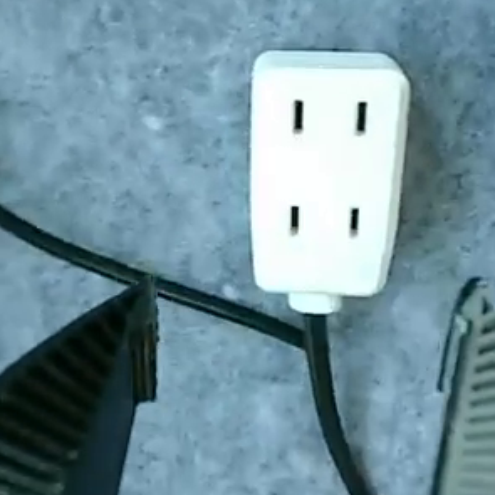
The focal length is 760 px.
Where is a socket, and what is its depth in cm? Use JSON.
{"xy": [331, 177], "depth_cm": 15.1}
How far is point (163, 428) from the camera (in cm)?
20.3
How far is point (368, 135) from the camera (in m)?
0.147
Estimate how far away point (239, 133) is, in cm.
16.7
